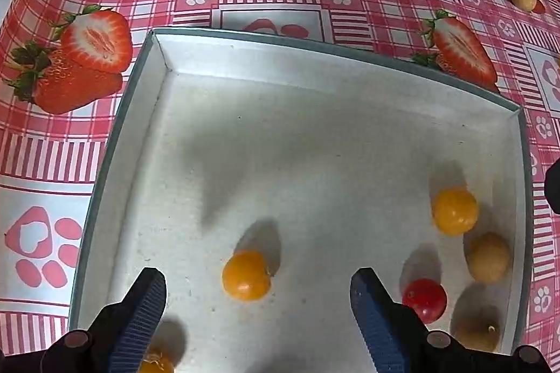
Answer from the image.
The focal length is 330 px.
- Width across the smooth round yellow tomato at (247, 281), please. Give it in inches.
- 0.8 inches
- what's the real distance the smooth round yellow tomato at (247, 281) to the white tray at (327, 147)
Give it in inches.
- 3.2 inches
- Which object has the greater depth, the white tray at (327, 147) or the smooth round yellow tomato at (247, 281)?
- The white tray
